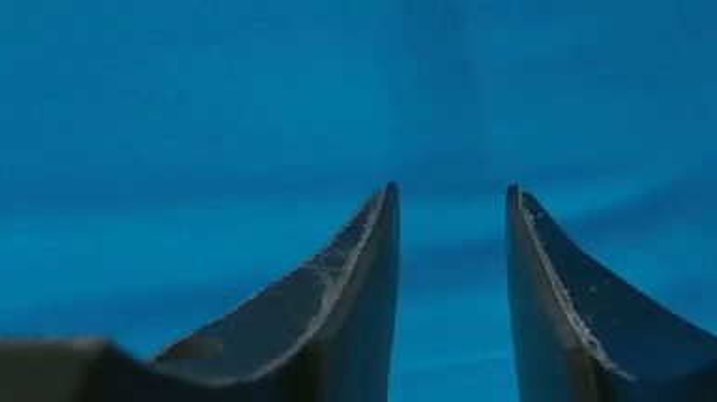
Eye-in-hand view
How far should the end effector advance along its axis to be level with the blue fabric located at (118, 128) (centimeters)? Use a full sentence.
Along the gripper's pointing direction, the blue fabric lies ahead of the fingertips by 2.8 centimetres.
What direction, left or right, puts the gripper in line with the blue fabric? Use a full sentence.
In this image, the blue fabric sits on the gripper's left.
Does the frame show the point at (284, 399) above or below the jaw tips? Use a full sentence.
In the frame, the point at (284, 399) is below the jaw tips.
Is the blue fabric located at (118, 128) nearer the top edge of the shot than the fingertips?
Yes.
